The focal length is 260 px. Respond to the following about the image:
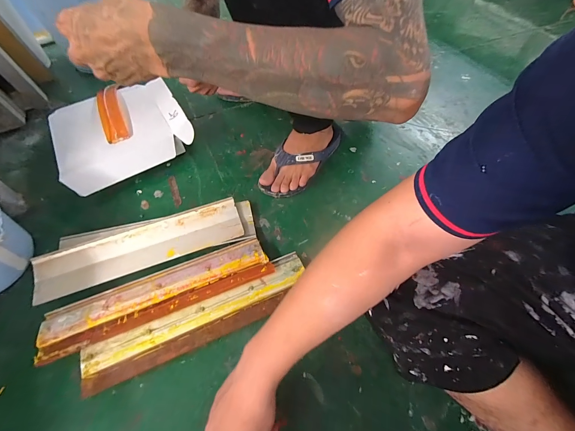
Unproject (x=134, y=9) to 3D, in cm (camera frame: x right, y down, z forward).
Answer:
(-14.5, -19.4, 24.8)

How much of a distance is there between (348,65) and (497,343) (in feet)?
1.218

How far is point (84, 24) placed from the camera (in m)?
0.262

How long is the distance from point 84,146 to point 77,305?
381 mm

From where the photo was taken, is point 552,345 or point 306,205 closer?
point 552,345

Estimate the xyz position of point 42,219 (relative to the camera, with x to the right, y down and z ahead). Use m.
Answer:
(-0.572, 0.008, 0.613)

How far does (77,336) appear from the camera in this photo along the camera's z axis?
1.453 feet

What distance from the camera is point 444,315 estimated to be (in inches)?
12.84

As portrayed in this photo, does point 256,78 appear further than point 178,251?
No

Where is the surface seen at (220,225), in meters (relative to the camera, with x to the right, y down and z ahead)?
(-0.143, 0.022, 0.560)

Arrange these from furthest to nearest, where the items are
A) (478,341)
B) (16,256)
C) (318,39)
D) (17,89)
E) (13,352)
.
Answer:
(17,89) > (16,256) > (13,352) > (478,341) > (318,39)

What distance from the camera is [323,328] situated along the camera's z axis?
11.55 inches

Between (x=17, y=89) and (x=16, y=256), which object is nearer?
(x=16, y=256)

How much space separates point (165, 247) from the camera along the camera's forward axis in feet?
1.753

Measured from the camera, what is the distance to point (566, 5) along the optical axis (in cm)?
139.1

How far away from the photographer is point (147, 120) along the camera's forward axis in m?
0.668

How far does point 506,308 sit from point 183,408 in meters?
0.482

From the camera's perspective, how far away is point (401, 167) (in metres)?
0.680

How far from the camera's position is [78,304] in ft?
1.575

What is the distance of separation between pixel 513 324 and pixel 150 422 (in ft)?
1.734

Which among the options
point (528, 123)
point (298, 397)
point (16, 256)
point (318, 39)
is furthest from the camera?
point (16, 256)

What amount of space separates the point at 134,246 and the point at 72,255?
0.115 m

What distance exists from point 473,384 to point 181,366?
16.72 inches
